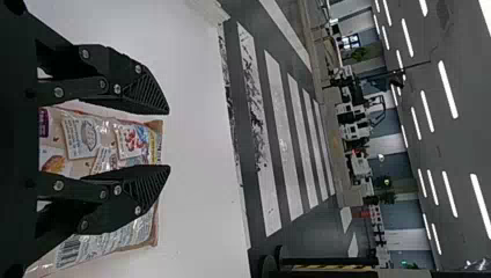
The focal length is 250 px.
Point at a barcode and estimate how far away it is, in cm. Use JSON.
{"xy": [67, 256], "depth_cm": 21.7}
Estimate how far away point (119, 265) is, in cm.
30.1
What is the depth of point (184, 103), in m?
0.475
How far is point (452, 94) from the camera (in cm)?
508.0
